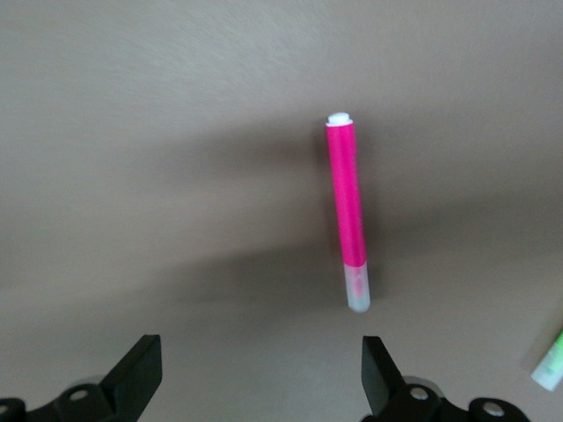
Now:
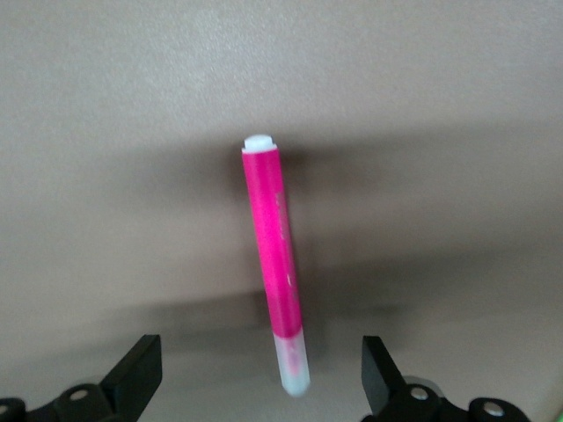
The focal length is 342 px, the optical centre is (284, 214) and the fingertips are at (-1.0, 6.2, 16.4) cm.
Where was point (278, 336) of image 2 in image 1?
[347, 265]
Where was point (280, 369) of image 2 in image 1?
[347, 292]
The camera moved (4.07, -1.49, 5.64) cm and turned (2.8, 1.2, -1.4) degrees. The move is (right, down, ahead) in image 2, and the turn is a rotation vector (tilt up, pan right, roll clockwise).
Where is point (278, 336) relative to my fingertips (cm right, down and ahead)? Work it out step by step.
In image 1: (347, 265)
Lens distortion: small
With the camera's turn undone = (347, 265) rotated by (-2.8, -1.2, 1.4) degrees = (339, 283)
Parallax in x = 339 − 278 = 61 px
Pixels from centre = 339 − 284 = 55 px
Depth = (focal length × move right − pixels from centre × move ahead) / parallax = (342 × 4.07 − 55 × 5.64) / 61 = (1391.94 − 310.2) / 61 = 1081.74 / 61 = 17.7 cm
Right of the camera = (x − centre x) × depth / focal length = (278 − 284) × 17.7 / 342 = -0.3 cm
Down from the camera = (y − centre y) × depth / focal length = (336 − 214) × 17.7 / 342 = 6.3 cm
From the fingertips = (right, down, depth) − fingertips = (-0.3, 6.3, 17.7) − (-1.0, 6.2, 16.4) = (0.7, 0.1, 1.3) cm
Would the fingertips close on that exact spot? maybe
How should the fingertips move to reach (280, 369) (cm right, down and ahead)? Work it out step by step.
In image 1: (347, 292)
Lens distortion: small
With the camera's turn undone = (347, 292) rotated by (-2.8, -1.2, 1.4) degrees = (338, 311)
Parallax in x = 338 − 280 = 58 px
Pixels from centre = 338 − 284 = 54 px
Depth = (focal length × move right − pixels from centre × move ahead) / parallax = (342 × 4.07 − 54 × 5.64) / 58 = (1391.94 − 304.56) / 58 = 1087.38 / 58 = 18.7 cm
Right of the camera = (x − centre x) × depth / focal length = (280 − 284) × 18.7 / 342 = -0.2 cm
Down from the camera = (y − centre y) × depth / focal length = (369 − 214) × 18.7 / 342 = 8.5 cm
From the fingertips = (right, down, depth) − fingertips = (-0.2, 8.5, 18.7) − (-1.0, 6.2, 16.4) = (0.8, 2.3, 2.3) cm
Would the fingertips close on that exact spot? no
